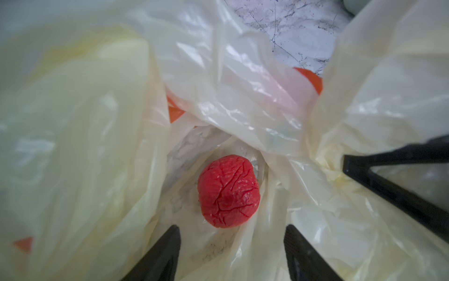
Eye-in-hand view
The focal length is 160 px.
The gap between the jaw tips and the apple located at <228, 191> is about 0.046 m.
